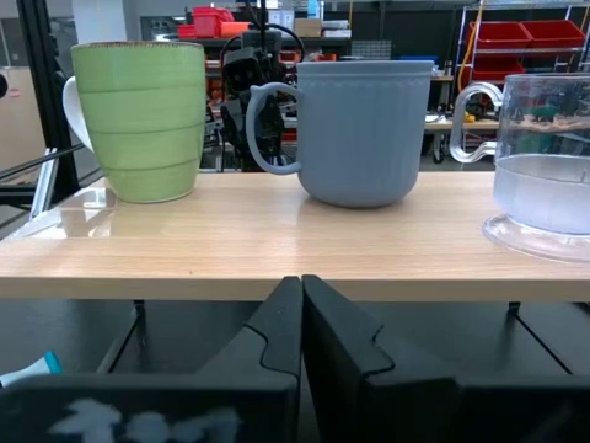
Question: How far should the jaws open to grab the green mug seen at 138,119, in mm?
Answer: 81 millimetres or so.

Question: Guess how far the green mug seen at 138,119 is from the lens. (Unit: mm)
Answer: The green mug seen at 138,119 sits about 259 millimetres away.

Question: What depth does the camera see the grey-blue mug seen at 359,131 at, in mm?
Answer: I'd estimate 240 millimetres.

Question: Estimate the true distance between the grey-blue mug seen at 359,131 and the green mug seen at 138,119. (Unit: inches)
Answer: ~5.5 inches

